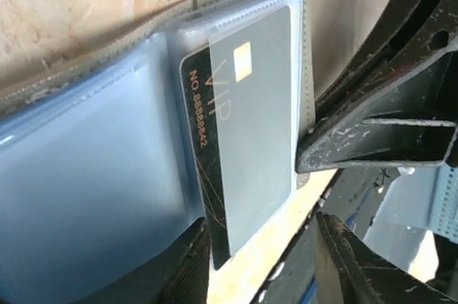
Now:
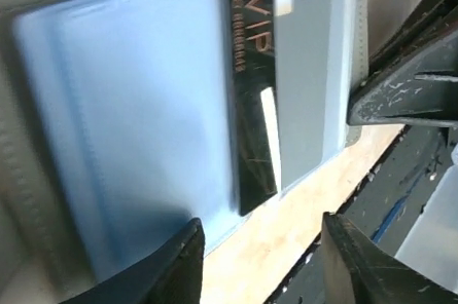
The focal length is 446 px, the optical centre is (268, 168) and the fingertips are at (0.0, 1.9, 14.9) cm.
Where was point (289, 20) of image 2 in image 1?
[247, 82]
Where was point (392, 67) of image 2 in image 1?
[339, 113]
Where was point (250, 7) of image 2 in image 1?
[209, 84]
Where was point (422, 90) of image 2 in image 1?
[370, 133]
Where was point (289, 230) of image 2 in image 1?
[241, 275]
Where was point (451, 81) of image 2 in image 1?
[398, 124]
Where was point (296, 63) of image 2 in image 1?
[253, 125]
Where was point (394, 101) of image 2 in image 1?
[342, 146]
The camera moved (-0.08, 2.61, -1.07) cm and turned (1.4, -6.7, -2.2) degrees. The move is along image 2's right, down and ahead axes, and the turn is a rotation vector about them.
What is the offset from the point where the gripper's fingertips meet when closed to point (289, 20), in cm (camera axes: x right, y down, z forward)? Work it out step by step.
Match in image 1: (247, 82)
Lens distortion: small
Corrected for the turn = (247, 82) rotated by (-1.4, 6.7, 2.2) degrees = (302, 93)
Disparity in y = 93 - 20 = 73 px
Pixels from centre = 93 - 168 = -75 px
Depth = (focal length * move down - pixels from centre * move ahead) / disparity = (446 * 2.61 - (-75) * (-1.07)) / 73 = (1164.06 - 80.25) / 73 = 1083.81 / 73 = 14.8 cm
Right of the camera = (x - centre x) * depth / focal length = (289 - 268) * 14.8 / 446 = 0.7 cm
Down from the camera = (y - centre y) * depth / focal length = (20 - 168) * 14.8 / 446 = -4.9 cm
Offset = (right, down, depth) - fingertips = (0.7, -4.9, 14.8) - (0.0, 1.9, 14.9) = (0.7, -6.8, -0.1) cm
Is that point where the fingertips would close? no
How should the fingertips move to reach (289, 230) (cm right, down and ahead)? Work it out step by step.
Match in image 1: (241, 275)
Lens distortion: small
Corrected for the turn = (241, 275) rotated by (-1.4, 6.7, 2.2) degrees = (289, 286)
Disparity in y = 286 - 230 = 56 px
Pixels from centre = 286 - 168 = 118 px
Depth = (focal length * move down - pixels from centre * move ahead) / disparity = (446 * 2.61 - 118 * (-1.07)) / 56 = (1164.06 - (-126.26)) / 56 = 1290.32 / 56 = 23.0 cm
Right of the camera = (x - centre x) * depth / focal length = (289 - 268) * 23.0 / 446 = 1.1 cm
Down from the camera = (y - centre y) * depth / focal length = (230 - 168) * 23.0 / 446 = 3.2 cm
Offset = (right, down, depth) - fingertips = (1.1, 3.2, 23.0) - (0.0, 1.9, 14.9) = (1.1, 1.3, 8.1) cm
Is that point where the fingertips would close? no
